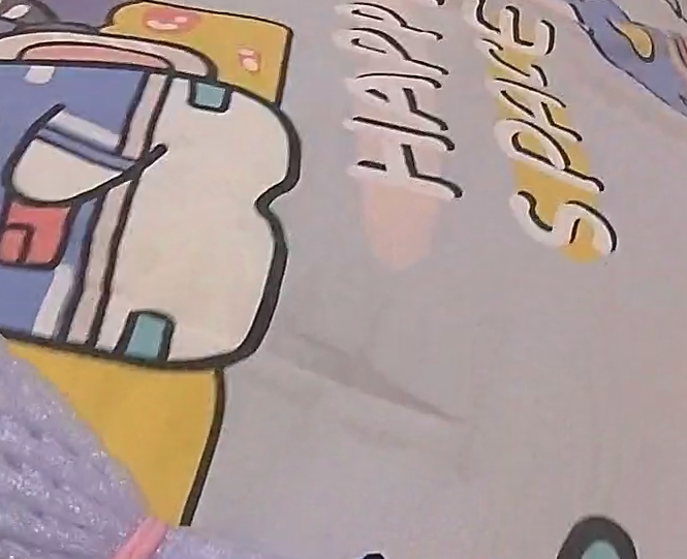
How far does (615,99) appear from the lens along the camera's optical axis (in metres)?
0.315

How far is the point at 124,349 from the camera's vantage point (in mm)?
149

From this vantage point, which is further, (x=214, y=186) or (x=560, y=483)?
(x=214, y=186)

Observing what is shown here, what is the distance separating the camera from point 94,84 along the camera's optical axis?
205 millimetres

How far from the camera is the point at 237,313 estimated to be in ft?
0.541

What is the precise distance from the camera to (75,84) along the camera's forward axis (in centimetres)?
20.3

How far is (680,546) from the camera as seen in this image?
167 mm

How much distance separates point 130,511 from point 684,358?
20.1cm

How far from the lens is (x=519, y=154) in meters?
0.247

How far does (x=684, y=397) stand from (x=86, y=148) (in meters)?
0.218

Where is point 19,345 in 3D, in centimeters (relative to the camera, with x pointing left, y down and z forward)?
(7.9, 1.5, 14.2)

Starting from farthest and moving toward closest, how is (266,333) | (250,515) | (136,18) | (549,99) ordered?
(549,99) → (136,18) → (266,333) → (250,515)

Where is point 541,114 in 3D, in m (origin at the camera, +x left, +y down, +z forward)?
(-0.092, -0.076, 0.273)

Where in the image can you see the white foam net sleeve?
(73, 494)

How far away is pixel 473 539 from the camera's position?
5.79 inches

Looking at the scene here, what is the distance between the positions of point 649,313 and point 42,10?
0.263 m

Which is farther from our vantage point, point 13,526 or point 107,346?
point 107,346

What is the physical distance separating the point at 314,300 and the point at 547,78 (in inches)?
7.86
